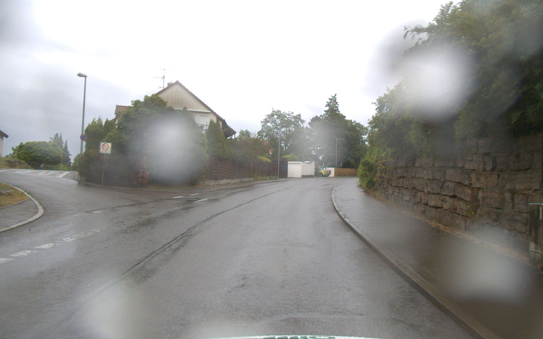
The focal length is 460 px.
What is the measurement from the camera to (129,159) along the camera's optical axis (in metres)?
29.4

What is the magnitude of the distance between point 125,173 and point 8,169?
12.3 m

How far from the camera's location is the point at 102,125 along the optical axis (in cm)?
3504

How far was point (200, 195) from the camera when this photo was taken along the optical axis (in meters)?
24.0

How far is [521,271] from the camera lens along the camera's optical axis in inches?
267

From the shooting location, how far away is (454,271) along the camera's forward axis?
682 centimetres

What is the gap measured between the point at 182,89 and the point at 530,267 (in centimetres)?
3640

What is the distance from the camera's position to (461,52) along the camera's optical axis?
8362mm

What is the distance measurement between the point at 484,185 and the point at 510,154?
99 cm

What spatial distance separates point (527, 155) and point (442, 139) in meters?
3.84

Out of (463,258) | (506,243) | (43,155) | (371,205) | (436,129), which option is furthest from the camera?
(43,155)

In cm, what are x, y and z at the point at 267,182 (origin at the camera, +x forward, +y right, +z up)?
(4702, -84, -159)

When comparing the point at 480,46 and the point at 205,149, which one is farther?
the point at 205,149

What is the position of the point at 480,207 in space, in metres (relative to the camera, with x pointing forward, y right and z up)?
(10.22, 4.57, -0.86)

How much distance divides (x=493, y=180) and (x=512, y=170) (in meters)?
0.61

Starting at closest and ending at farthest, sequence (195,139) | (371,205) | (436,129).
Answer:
(436,129)
(371,205)
(195,139)

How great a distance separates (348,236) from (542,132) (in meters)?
4.52

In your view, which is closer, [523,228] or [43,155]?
[523,228]

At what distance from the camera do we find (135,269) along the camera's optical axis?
270 inches

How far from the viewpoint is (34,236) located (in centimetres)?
946

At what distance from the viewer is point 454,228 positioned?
11.3 metres

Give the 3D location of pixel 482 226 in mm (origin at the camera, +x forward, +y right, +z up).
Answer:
(9856, 4450, -1242)
